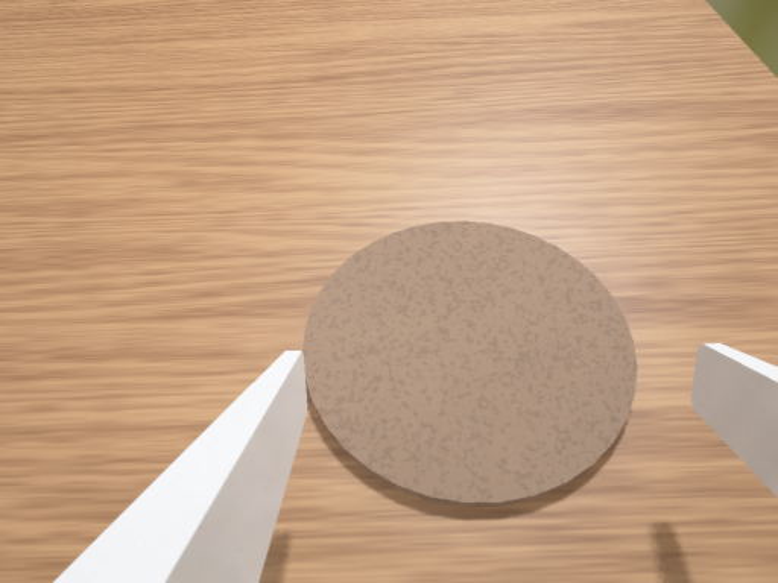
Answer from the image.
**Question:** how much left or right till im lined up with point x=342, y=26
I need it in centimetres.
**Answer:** 5.6 centimetres left

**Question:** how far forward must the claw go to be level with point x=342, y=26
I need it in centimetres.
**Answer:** around 22.5 centimetres

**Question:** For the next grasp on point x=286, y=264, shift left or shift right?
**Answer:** left

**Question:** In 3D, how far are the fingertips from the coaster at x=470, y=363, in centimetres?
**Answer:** around 3.5 centimetres

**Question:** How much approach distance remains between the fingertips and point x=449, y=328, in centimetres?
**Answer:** around 4.3 centimetres

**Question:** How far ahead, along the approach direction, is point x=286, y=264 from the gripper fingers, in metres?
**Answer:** around 0.073 metres

